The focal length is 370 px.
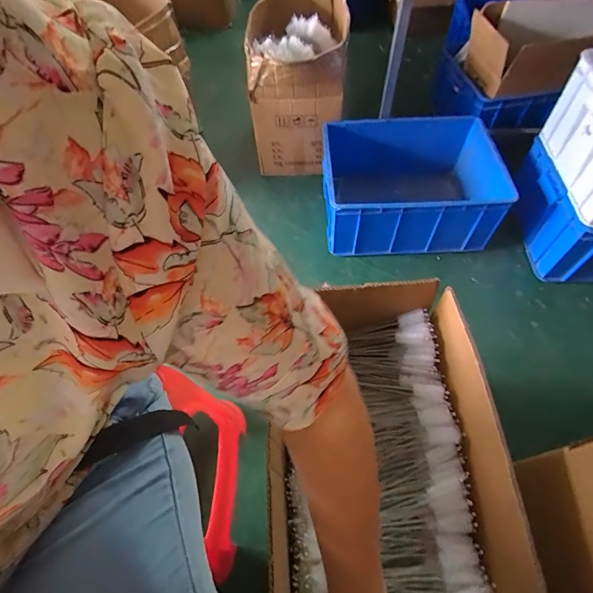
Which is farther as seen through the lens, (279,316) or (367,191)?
(367,191)

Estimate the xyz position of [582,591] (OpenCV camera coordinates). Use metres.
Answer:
(0.354, 0.364, 0.454)

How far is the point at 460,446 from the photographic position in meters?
0.58

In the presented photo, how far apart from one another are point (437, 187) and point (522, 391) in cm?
74.1

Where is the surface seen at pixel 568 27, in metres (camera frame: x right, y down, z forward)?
(0.837, -0.828, 1.130)

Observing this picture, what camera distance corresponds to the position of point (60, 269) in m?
0.13

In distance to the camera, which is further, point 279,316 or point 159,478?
point 159,478

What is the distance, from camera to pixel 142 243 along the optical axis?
15.0 centimetres

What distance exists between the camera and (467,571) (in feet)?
1.68

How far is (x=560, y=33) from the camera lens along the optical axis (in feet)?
3.96

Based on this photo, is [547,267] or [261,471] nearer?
[261,471]

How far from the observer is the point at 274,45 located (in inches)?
43.97

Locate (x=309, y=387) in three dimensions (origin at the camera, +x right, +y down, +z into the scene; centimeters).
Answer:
(0.9, 6.3, 25.5)

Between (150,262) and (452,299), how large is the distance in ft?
1.82

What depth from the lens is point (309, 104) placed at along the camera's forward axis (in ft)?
3.86

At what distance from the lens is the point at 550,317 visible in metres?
1.06

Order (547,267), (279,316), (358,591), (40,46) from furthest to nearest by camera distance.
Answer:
(547,267), (358,591), (279,316), (40,46)

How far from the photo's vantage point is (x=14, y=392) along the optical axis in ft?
0.54

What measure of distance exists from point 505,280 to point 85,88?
1.25 m

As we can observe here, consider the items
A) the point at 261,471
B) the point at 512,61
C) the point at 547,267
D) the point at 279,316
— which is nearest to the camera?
the point at 279,316

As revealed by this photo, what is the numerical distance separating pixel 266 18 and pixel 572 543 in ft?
5.25

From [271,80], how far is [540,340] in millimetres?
1098

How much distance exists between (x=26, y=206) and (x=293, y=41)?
129.1 cm
